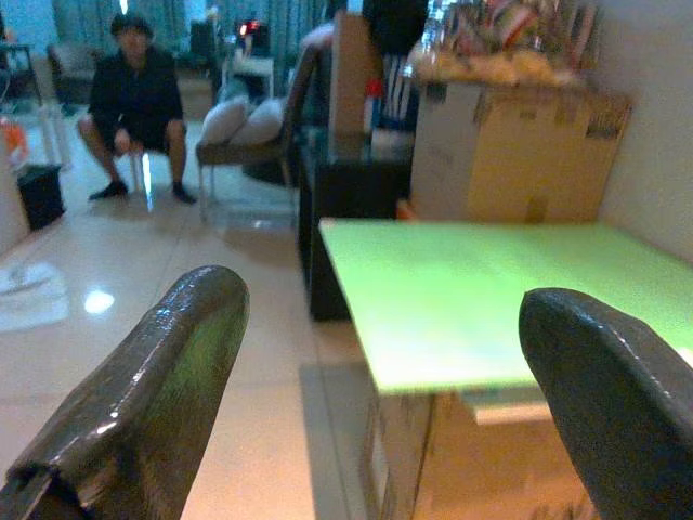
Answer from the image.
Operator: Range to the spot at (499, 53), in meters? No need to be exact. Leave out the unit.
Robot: 0.87
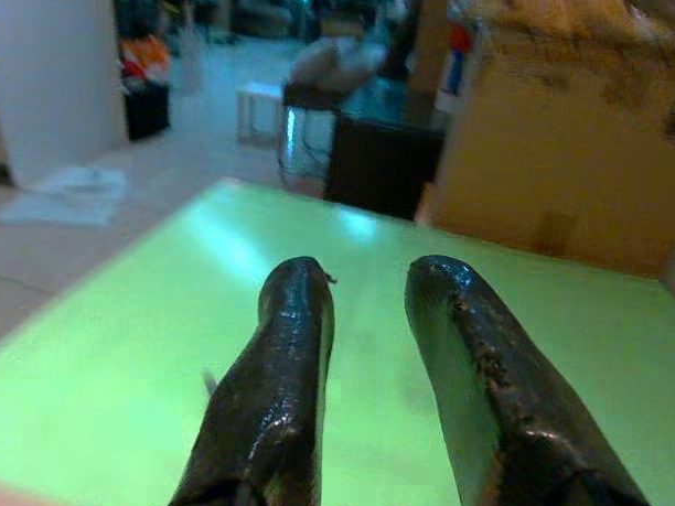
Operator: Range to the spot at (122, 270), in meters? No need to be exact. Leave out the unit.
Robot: 0.45
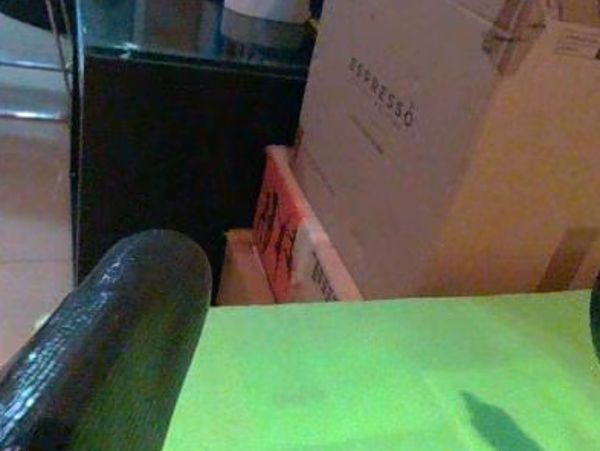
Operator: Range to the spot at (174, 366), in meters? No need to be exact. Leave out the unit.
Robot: 0.09
